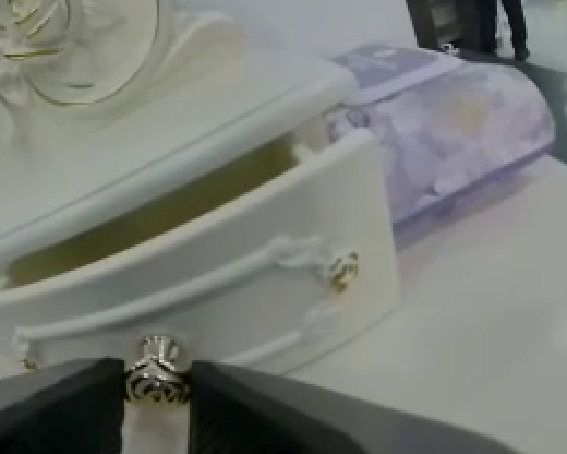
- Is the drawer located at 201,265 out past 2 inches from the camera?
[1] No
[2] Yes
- [2]
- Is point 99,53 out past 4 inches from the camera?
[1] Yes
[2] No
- [1]
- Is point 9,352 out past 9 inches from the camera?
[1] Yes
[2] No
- [2]
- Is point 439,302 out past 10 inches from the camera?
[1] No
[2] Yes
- [1]
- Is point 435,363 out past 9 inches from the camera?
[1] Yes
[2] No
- [2]
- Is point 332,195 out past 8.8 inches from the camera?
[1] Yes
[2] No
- [2]
